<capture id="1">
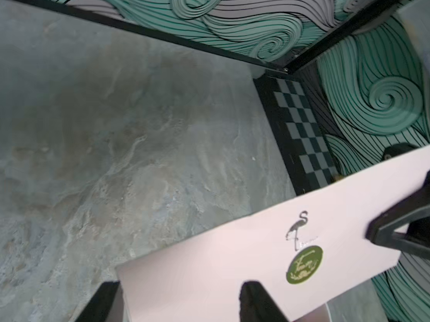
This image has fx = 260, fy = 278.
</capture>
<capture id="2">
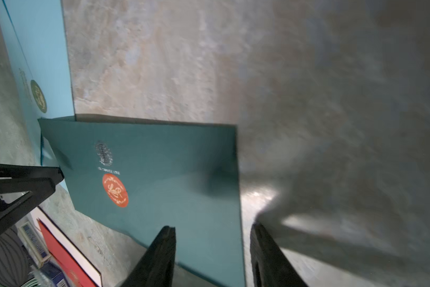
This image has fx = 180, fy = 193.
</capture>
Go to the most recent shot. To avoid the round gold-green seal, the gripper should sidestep right.
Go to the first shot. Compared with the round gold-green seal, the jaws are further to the left in the image.
